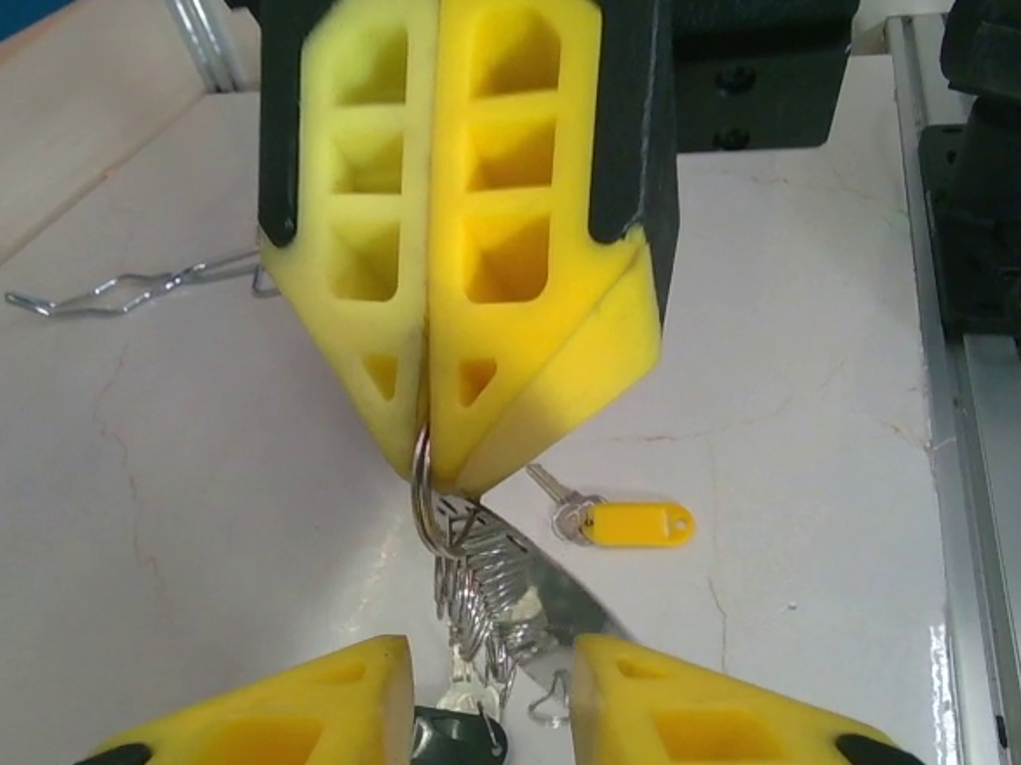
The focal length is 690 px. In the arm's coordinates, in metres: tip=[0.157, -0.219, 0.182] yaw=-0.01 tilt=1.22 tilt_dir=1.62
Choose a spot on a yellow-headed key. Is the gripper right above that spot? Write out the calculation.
Yellow-headed key: pixel (627, 524)
Going straight down, the gripper lands: below the picture
Offset right in the picture ≈ 0.030 m
Offset up in the picture ≈ 0.133 m
Picture right, in the arm's axes = (cos(yaw), sin(yaw)) = (cos(-0.01), sin(-0.01)) = (1.000, -0.010)
Picture up, in the arm's axes = (-sin(yaw), cos(yaw)) = (0.010, 1.000)
Move = offset right × picture right + offset up × picture up = 0.030 × (1.000, -0.010) + 0.133 × (0.010, 1.000) = (0.031, 0.133) m
New position = tip + move = (0.157, -0.219) + (0.031, 0.133) = (0.188, -0.086) m
Length of the move = √(0.031² + 0.133²) = 0.137 m
Lined up (within 0.02 m)? 0.137 ≥ 0.02, so no
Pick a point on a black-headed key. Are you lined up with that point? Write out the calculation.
Black-headed key: pixel (458, 746)
Going straight down, the gripper lands: below the picture
Offset right in the picture ≈ -0.044 m
Offset up in the picture ≈ 0.047 m
Picture right, in the arm's axes = (cos(yaw), sin(yaw)) = (cos(-0.01), sin(-0.01)) = (1.000, -0.010)
Picture up, in the arm's axes = (-sin(yaw), cos(yaw)) = (0.010, 1.000)
Move = offset right × picture right + offset up × picture up = -0.044 × (1.000, -0.010) + 0.047 × (0.010, 1.000) = (-0.044, 0.047) m
New position = tip + move = (0.157, -0.219) + (-0.044, 0.047) = (0.113, -0.172) m
Length of the move = √((-0.044)² + 0.047²) = 0.064 m
Lined up (within 0.02 m)? 0.064 ≥ 0.02, so no
